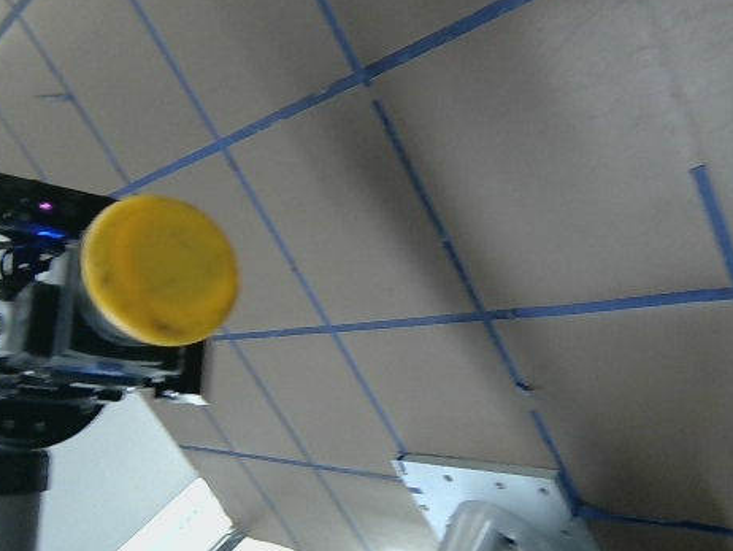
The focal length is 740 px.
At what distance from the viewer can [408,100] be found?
601 mm

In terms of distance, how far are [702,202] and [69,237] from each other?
1.258 feet

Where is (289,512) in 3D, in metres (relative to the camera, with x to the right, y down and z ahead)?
(-0.134, 0.411, 1.274)

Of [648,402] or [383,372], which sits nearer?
[648,402]

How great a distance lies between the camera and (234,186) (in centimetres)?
83.1

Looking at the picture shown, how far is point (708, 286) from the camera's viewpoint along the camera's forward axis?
1.668ft

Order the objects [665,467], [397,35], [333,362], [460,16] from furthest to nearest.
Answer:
[333,362], [665,467], [397,35], [460,16]

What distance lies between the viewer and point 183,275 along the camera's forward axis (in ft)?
0.706

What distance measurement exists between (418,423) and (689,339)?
38.3 centimetres

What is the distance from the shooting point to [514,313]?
2.137 feet

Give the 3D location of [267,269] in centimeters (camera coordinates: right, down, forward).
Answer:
(-11.7, -0.7, 88.1)

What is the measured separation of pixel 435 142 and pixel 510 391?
0.854 ft

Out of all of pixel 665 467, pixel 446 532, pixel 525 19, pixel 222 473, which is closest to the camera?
pixel 525 19

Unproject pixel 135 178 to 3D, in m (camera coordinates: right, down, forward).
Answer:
(-0.294, -0.123, 0.970)

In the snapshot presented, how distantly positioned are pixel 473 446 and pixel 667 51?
1.613 ft

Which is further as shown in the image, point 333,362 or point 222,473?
point 222,473

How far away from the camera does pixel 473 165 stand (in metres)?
0.591

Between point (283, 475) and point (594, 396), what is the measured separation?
68.6cm

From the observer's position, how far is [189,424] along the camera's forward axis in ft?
4.413

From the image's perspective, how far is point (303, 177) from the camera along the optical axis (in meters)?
0.742

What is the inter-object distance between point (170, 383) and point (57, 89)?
31.67 inches

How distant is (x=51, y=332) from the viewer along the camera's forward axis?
0.793 feet

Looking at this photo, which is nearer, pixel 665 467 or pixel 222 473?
pixel 665 467
